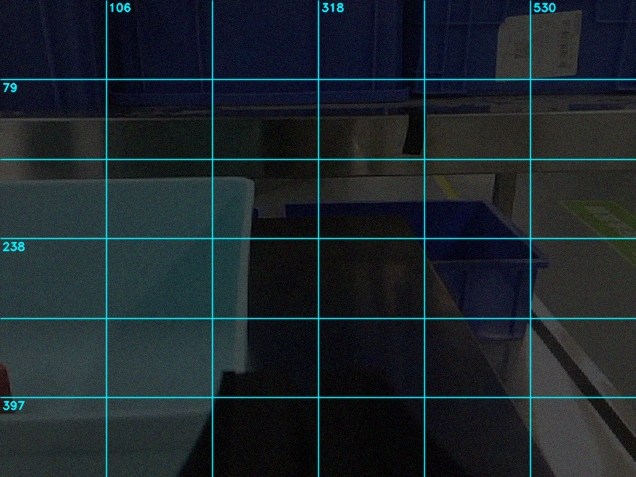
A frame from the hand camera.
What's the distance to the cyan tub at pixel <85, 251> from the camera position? Maybe 405 mm.
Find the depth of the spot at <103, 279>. Looks like 413 mm.
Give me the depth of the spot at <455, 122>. Roughly 580 mm from the viewpoint.
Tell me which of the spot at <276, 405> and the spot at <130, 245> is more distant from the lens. The spot at <130, 245> is the more distant one.
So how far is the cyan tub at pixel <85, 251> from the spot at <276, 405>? The distance is about 338 mm.
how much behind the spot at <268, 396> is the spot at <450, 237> Approximately 1204 mm.
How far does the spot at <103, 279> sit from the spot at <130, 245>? That's roughly 31 mm.
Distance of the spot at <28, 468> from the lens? Close to 197 mm.
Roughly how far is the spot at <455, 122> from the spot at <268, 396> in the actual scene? They're about 515 mm apart.
